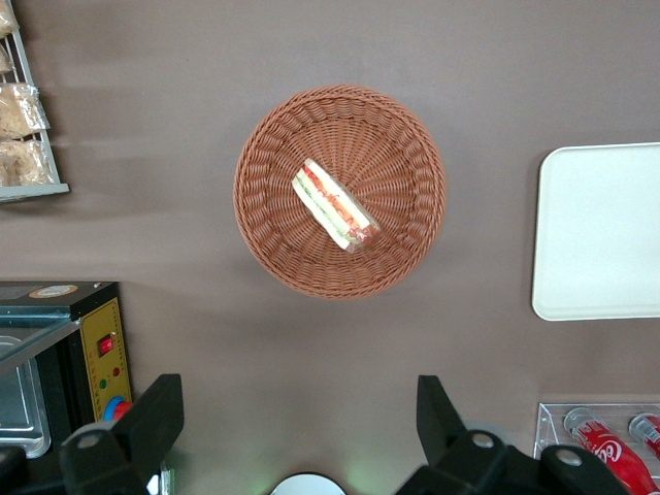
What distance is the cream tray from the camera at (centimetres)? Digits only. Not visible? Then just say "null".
60.0

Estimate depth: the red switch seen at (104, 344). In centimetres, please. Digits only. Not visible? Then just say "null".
61.1

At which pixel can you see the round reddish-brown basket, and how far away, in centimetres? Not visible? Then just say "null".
(268, 236), 59.6 cm

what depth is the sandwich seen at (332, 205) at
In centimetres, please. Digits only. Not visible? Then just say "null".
51.3

